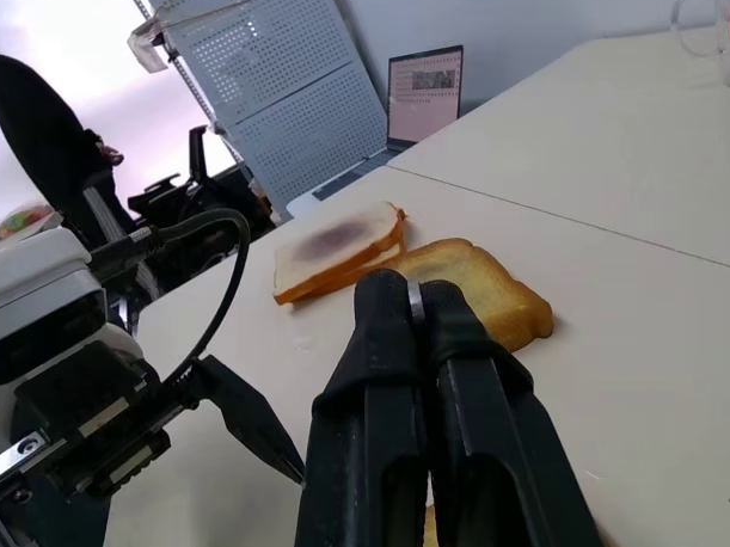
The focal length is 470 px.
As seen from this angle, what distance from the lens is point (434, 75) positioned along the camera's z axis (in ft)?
3.248

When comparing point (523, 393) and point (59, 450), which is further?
point (59, 450)

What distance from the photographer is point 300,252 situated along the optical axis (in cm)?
48.9

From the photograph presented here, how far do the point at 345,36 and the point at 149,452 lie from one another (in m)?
1.385

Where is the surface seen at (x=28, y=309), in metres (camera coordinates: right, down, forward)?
(-0.111, 0.012, 0.153)

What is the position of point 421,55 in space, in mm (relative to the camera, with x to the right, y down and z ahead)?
(124, -483, 1034)

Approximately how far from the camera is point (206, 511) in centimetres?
28.1

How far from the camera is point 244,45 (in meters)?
1.302

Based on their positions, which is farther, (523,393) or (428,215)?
(428,215)

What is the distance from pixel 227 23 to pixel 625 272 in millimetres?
1305

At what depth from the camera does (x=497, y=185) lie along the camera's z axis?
47.7 cm

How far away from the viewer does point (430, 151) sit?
66.7 centimetres

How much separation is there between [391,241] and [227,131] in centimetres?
111.5

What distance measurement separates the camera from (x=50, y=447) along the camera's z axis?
165 millimetres

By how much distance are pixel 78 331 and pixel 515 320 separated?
22.3cm

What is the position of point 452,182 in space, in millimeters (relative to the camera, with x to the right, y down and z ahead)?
(99, -104, 535)

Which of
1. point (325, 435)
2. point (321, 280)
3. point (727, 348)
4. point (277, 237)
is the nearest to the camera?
point (325, 435)

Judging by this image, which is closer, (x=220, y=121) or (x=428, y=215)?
(x=428, y=215)

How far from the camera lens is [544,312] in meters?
0.277

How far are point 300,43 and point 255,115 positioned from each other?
0.242 m

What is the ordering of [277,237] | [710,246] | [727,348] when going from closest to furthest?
[727,348] → [710,246] → [277,237]

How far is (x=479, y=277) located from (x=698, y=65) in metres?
0.401

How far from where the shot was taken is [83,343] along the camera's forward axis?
0.173 m
